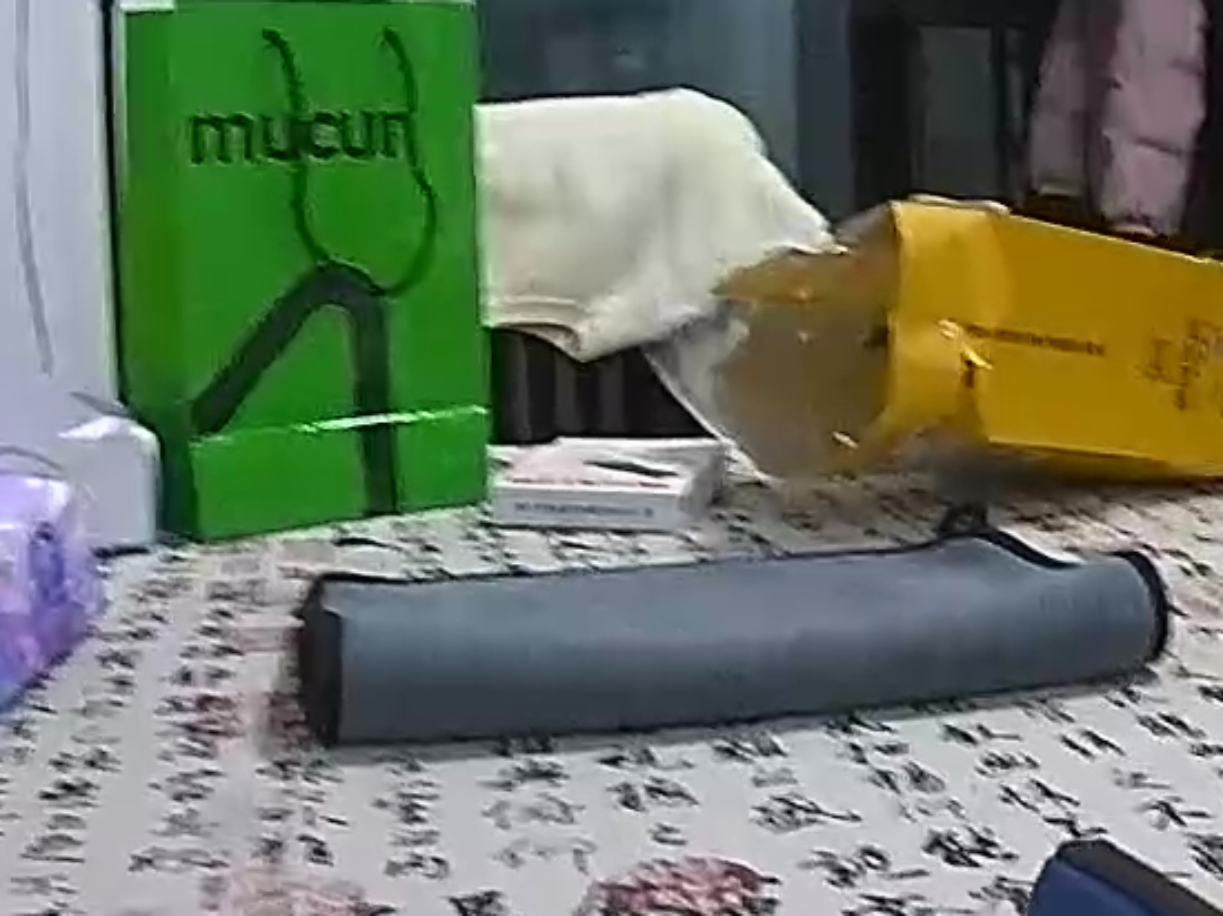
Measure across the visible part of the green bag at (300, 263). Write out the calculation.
Real size ≈ 18.6 cm
Opposite edges: (124, 269), (477, 258)
Apparent size = √((477 - 124)² + (269 - 258)²) = 353 px
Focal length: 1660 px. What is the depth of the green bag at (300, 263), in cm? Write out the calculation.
Depth = focal length × real size / apparent size = 1660 × 18.6 / 353 = 87.5 cm
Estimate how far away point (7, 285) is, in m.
2.084
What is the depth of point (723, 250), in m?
1.781
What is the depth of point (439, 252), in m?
0.868
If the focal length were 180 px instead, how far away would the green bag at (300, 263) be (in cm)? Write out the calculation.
Depth = focal length × real size / apparent size = 180 × 18.6 / 353 = 9.5 cm
